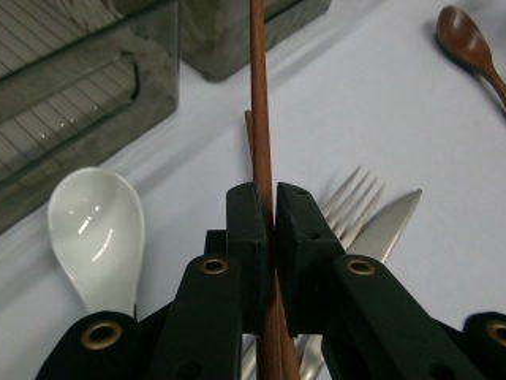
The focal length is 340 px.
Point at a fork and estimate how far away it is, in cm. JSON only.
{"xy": [345, 216], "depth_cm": 19.5}
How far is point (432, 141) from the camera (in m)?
0.237
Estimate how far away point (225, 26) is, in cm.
19.8
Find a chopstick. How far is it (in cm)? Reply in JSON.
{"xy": [275, 349], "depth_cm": 8.0}
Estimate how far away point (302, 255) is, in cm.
7.4
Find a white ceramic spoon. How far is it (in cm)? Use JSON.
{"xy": [94, 212], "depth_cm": 16.2}
